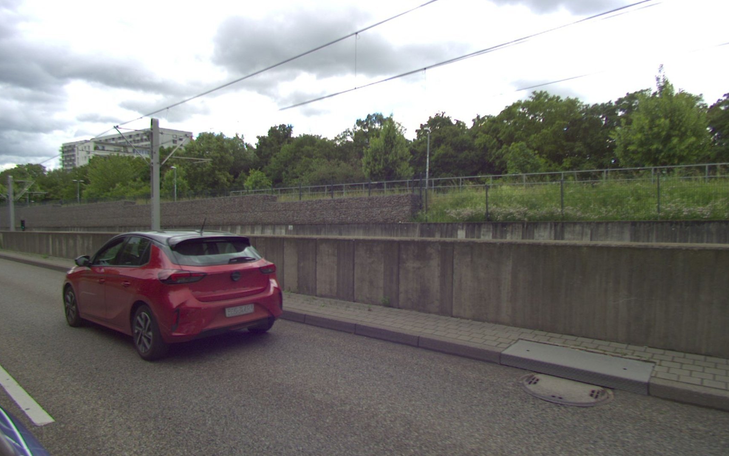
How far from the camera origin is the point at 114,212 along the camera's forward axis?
123 feet

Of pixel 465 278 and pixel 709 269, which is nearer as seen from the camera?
pixel 709 269

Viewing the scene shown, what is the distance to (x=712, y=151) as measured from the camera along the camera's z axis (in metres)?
17.9

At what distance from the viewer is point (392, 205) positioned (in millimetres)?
18010

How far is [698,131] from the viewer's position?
18.2 meters

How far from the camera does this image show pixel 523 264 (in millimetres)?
5203

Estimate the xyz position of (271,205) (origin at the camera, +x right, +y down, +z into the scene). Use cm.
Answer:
(-515, -123, 2320)

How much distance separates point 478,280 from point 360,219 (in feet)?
44.9

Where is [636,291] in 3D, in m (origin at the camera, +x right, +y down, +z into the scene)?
(2.83, 0.64, 4.52)

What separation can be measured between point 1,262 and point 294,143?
1704 inches

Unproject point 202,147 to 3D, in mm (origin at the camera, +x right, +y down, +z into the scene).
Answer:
(-20918, -10106, 53907)

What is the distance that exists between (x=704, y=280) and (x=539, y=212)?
407 inches

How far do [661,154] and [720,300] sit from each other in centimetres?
1682

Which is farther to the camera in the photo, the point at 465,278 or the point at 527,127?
the point at 527,127

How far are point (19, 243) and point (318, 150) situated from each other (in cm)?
3387

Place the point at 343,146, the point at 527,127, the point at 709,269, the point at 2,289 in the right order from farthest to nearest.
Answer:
the point at 343,146
the point at 527,127
the point at 2,289
the point at 709,269

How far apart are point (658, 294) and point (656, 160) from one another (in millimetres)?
17810

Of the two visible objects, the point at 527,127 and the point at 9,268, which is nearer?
the point at 9,268

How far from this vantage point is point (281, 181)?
196 ft

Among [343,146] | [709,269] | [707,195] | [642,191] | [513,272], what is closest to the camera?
[709,269]

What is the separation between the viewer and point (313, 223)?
2101 centimetres

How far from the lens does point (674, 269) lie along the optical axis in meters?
4.30

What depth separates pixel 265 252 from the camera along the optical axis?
414cm
